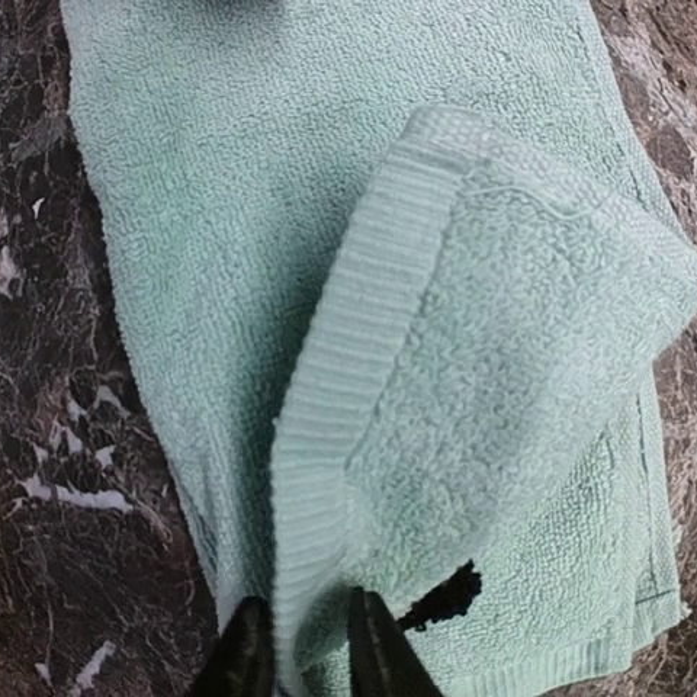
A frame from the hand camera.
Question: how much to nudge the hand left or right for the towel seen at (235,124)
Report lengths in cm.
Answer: 1.7 cm to the left.

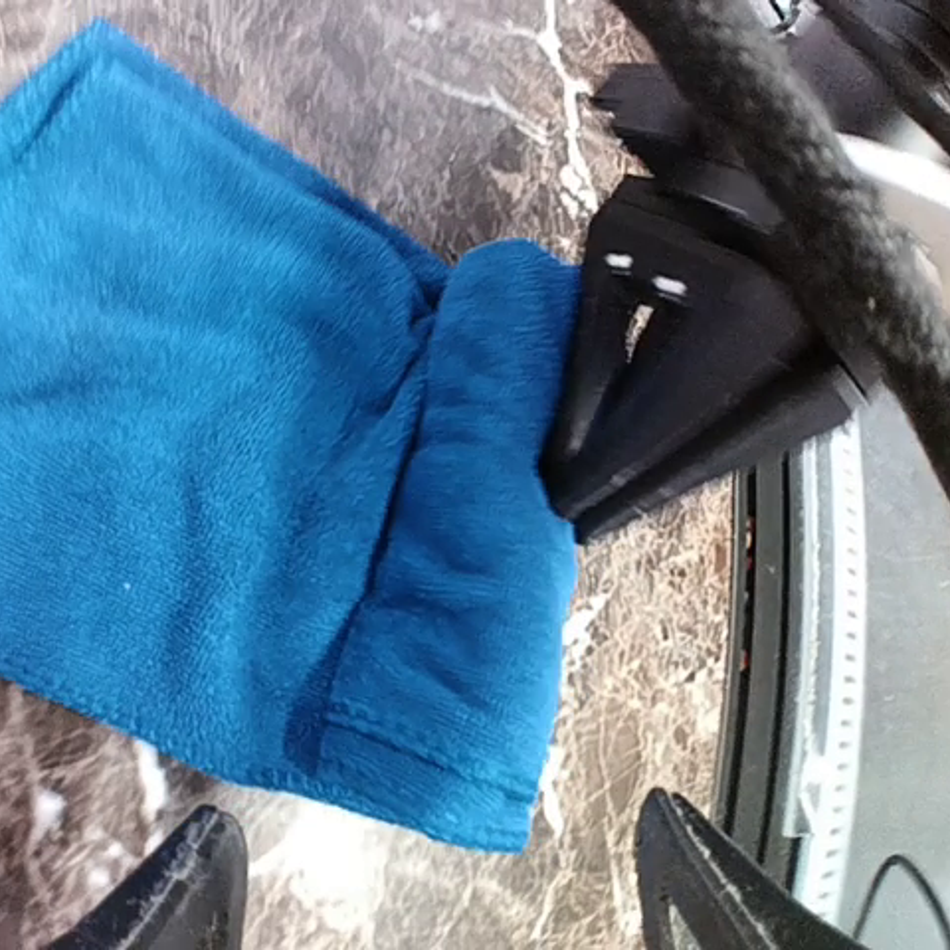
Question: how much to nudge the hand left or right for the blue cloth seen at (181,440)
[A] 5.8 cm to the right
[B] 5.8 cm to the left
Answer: B

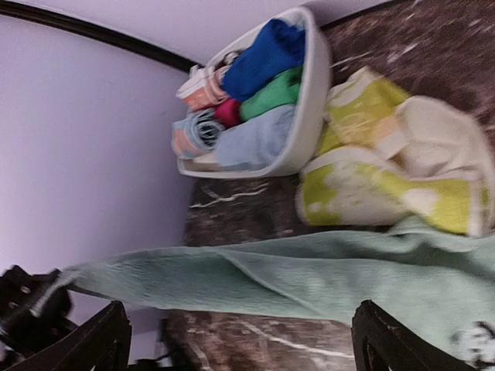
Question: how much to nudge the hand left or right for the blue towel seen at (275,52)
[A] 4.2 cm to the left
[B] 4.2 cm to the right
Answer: B

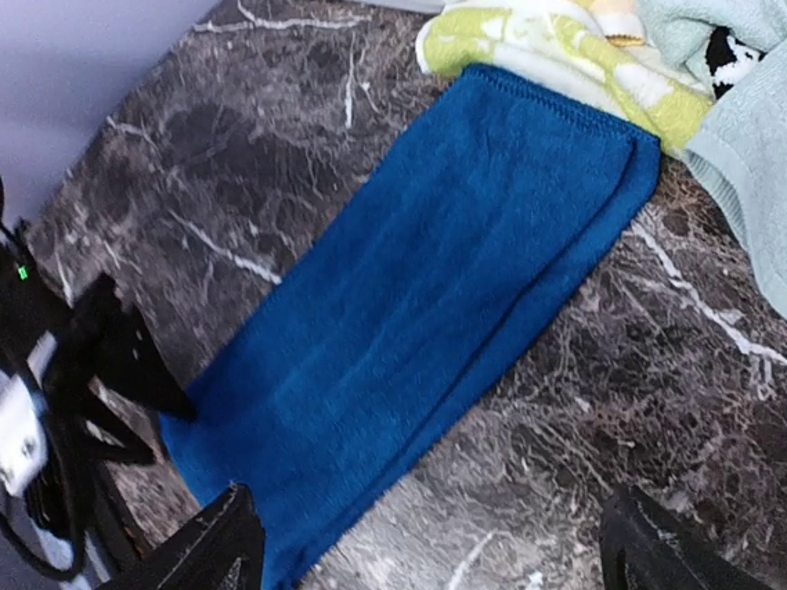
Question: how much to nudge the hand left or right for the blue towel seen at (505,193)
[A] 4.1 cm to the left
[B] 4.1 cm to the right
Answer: B

